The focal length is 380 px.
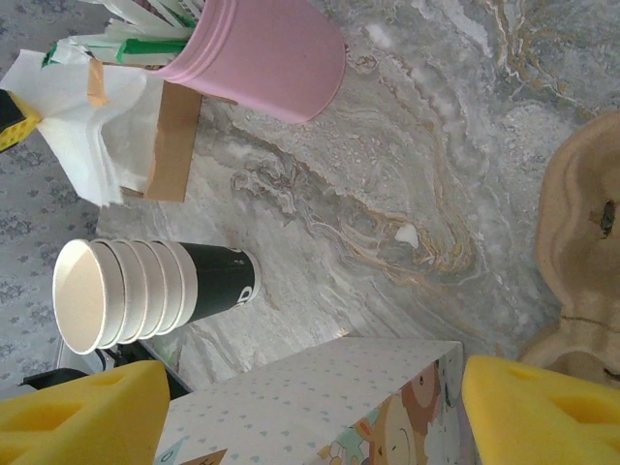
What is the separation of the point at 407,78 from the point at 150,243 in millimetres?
261

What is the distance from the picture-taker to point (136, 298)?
0.28 m

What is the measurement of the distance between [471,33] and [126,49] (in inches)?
9.66

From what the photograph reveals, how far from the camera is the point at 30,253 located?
638 millimetres

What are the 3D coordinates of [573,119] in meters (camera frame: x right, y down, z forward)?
(0.175, -0.076, 0.250)

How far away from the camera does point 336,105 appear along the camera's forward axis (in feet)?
1.18

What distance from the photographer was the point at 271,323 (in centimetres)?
40.8

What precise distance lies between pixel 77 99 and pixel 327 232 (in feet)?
1.05

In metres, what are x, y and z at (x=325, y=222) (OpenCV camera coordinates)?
(0.013, -0.010, 0.367)

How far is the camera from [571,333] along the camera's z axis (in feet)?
0.63

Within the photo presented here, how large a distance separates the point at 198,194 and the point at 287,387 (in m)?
0.33

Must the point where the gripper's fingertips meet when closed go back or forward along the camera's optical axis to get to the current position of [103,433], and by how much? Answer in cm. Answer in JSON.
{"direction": "back", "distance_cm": 2.6}

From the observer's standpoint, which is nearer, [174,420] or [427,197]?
[174,420]

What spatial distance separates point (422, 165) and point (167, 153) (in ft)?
1.01

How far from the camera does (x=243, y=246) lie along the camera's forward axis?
43.3 cm

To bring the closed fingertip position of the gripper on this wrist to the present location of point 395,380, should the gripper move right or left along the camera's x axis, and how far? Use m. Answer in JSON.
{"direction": "right", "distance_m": 0.047}

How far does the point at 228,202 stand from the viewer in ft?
1.47

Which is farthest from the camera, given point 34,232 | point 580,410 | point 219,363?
point 34,232

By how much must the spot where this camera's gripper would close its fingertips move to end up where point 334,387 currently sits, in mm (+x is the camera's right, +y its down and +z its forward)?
(12, 49, 113)

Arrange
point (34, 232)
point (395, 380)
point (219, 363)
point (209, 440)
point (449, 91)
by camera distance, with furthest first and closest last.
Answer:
point (34, 232)
point (219, 363)
point (449, 91)
point (395, 380)
point (209, 440)

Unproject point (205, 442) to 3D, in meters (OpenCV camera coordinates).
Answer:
(-0.043, 0.086, 0.154)

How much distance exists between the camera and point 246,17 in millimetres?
256

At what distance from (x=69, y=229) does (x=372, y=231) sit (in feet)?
1.94

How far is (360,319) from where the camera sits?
0.34 meters

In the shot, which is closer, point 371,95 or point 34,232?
point 371,95

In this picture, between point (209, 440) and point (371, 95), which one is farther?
point (371, 95)

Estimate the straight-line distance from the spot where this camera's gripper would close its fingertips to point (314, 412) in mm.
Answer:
96
